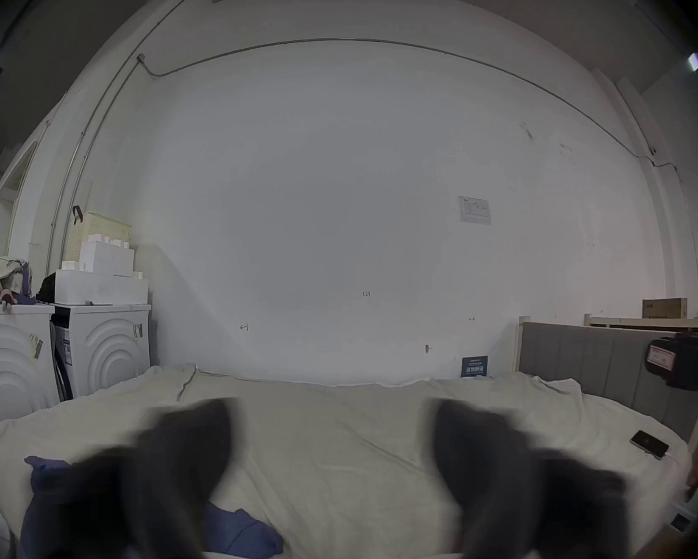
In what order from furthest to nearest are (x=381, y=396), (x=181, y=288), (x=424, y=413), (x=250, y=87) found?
(x=250, y=87) → (x=181, y=288) → (x=381, y=396) → (x=424, y=413)

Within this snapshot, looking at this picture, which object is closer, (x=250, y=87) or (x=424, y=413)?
(x=424, y=413)

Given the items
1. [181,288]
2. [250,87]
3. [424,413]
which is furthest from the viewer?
[250,87]

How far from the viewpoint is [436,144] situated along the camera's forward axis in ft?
4.414

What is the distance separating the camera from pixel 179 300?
3.926ft

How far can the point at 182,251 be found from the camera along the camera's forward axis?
1226 millimetres

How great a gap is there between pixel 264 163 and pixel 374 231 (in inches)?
30.82

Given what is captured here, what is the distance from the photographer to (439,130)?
53.49 inches

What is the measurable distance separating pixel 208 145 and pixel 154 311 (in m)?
1.167

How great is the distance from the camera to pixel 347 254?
125.6cm

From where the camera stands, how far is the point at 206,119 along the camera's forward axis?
1329 millimetres

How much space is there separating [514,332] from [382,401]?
3.182ft

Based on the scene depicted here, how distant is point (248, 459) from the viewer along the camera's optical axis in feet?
1.429

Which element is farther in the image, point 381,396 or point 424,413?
point 381,396

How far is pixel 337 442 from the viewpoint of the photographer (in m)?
0.573

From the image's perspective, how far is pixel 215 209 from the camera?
4.128 feet

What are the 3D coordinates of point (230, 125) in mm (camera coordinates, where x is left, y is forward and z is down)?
(791, 1326, -1084)

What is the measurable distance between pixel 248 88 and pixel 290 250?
1390 millimetres

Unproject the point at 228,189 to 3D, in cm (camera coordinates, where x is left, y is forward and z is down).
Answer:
(71.3, 127.4, -55.4)

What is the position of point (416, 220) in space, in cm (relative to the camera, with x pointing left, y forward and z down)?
(-37.8, 128.8, -32.6)

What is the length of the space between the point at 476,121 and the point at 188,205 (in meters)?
2.064

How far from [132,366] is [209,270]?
27.86 inches
